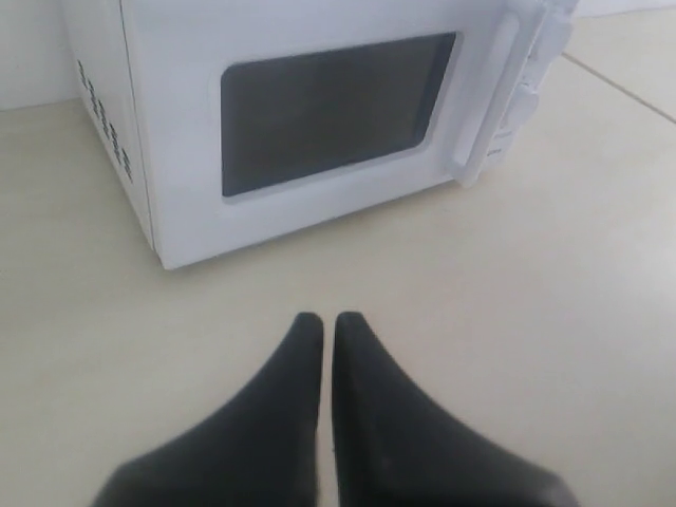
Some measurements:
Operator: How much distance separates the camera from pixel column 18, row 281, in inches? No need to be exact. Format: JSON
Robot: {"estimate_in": 18}
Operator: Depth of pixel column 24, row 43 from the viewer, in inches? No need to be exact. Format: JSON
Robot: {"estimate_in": 22}
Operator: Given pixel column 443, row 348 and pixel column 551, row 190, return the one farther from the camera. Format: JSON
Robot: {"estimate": "pixel column 551, row 190"}
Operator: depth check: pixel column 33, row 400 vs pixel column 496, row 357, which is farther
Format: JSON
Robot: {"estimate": "pixel column 496, row 357"}
